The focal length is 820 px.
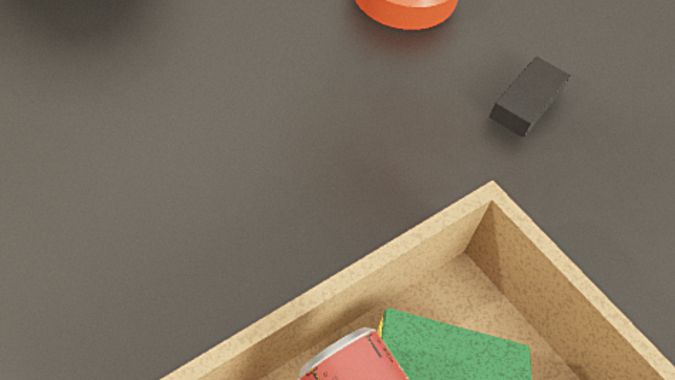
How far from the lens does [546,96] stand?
709 millimetres

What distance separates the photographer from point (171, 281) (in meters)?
0.589

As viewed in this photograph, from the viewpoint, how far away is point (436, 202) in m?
0.659

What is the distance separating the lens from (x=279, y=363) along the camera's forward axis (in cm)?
55.5

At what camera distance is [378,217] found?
645 mm

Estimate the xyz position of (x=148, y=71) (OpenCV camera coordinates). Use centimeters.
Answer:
(-16.2, -10.2, 69.7)

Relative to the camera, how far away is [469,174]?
2.228 feet

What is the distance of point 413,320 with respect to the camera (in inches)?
21.14

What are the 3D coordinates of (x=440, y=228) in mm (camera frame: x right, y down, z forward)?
(68, 26, 556)

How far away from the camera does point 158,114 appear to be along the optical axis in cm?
67.3

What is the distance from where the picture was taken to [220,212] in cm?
62.8
